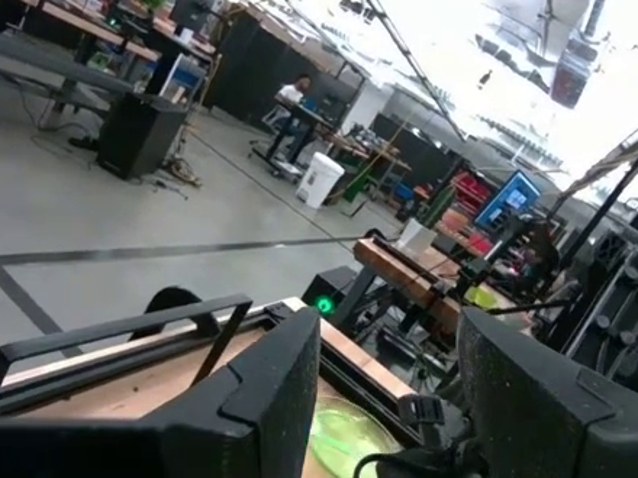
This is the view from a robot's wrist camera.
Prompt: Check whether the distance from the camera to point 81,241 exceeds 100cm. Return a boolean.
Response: true

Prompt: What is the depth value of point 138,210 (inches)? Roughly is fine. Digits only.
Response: 122

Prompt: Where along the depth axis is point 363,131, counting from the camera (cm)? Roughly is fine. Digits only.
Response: 510

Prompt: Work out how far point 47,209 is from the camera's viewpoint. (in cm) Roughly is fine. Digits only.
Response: 254

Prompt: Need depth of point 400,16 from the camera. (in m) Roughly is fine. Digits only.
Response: 4.79

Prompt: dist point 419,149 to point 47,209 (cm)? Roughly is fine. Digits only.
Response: 352

